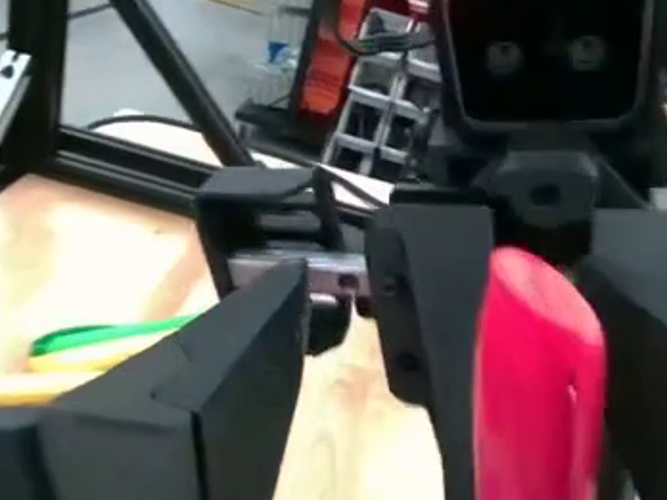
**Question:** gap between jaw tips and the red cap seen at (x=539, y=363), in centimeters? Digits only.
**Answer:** 4.2

